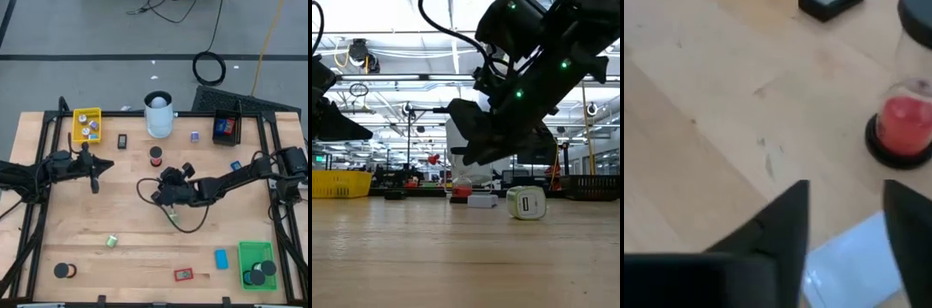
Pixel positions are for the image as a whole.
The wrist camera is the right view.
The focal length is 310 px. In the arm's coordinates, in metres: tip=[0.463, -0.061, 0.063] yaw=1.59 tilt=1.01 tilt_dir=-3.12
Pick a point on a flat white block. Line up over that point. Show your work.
Flat white block: at (855, 269)
Spot straight below the gripper: (838, 240)
Offset right in the picture ≈ 0.008 m
Offset up in the picture ≈ -0.014 m
Picture right, in the arm's axes = (cos(yaw), sin(yaw)) = (cos(1.59), sin(1.59)) = (-0.019, 1.000)
Picture up, in the arm's axes = (-sin(yaw), cos(yaw)) = (-1.000, -0.019)
Move = offset right · picture right + offset up · picture up = 0.008 · (-0.019, 1.000) + (-0.014) · (-1.000, -0.019) = (0.014, 0.008) m
Target = tip + move = (0.463, -0.061) + (0.014, 0.008) = (0.477, -0.053) m
Length of the move = √(0.014² + 0.008²) = 0.016 m
Lined up before moving (within 0.02 m)? 0.016 < 0.02, so yes
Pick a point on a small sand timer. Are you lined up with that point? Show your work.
Small sand timer: at (919, 80)
Spot straight below the gripper: (838, 240)
Offset right in the picture ≈ 0.038 m
Offset up in the picture ≈ 0.058 m
Picture right, in the arm's axes = (cos(yaw), sin(yaw)) = (cos(1.59), sin(1.59)) = (-0.019, 1.000)
Picture up, in the arm's axes = (-sin(yaw), cos(yaw)) = (-1.000, -0.019)
Move = offset right · picture right + offset up · picture up = 0.038 · (-0.019, 1.000) + 0.058 · (-1.000, -0.019) = (-0.059, 0.037) m
Target = tip + move = (0.463, -0.061) + (-0.059, 0.037) = (0.404, -0.024) m
Length of the move = √((-0.059)² + 0.037²) = 0.070 m
Lined up (within 0.02 m)? 0.070 ≥ 0.02, so no
